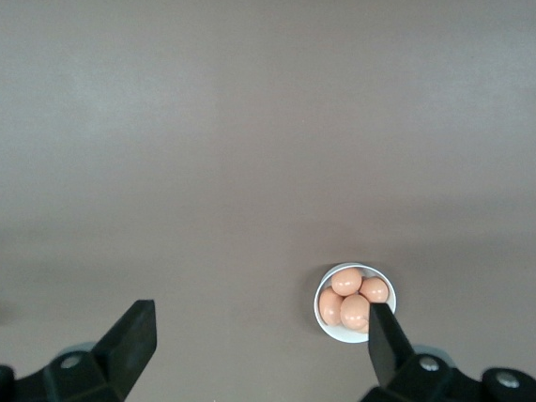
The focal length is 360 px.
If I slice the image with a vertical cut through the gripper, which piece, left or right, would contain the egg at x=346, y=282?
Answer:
right
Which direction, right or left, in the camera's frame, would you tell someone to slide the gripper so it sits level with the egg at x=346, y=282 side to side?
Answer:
right
